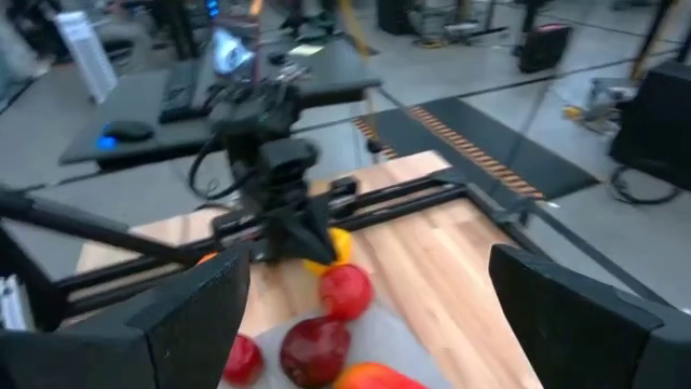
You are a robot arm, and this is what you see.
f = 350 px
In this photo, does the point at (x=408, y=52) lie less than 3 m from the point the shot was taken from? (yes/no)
No.
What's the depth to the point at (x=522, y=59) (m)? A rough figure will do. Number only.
3.4
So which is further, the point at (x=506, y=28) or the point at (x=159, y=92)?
point at (x=506, y=28)
